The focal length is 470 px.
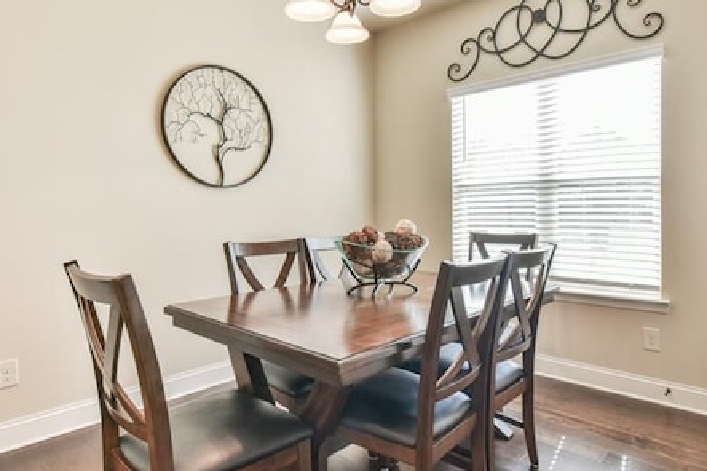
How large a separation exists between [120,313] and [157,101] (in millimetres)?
1973

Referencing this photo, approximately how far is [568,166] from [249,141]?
2.07m

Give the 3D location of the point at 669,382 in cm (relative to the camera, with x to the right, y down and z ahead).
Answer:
(176, 81, 262)

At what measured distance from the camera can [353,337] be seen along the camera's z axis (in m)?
1.35

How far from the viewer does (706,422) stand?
2.41 metres

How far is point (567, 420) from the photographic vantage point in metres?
2.46

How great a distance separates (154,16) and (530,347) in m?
2.64

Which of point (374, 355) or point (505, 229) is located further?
point (505, 229)

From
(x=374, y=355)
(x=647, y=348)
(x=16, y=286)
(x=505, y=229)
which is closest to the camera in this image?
(x=374, y=355)

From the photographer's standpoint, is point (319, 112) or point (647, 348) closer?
point (647, 348)

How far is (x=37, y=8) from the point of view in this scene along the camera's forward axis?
229cm

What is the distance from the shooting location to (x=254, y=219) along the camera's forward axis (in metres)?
3.21

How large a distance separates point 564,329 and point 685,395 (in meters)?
0.69

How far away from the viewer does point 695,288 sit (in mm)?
2535

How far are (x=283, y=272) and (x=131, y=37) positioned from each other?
1583 millimetres

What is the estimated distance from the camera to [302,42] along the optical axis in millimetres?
3463

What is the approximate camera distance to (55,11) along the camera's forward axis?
2.35 m

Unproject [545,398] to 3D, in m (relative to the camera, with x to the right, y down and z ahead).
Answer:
(1.11, 0.94, 2.75)

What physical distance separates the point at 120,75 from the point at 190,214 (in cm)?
86

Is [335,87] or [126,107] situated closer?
[126,107]

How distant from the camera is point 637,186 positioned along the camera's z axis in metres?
2.70

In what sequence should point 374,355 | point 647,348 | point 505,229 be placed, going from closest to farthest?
1. point 374,355
2. point 647,348
3. point 505,229

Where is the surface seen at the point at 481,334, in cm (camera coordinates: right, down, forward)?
(42, 32, 155)
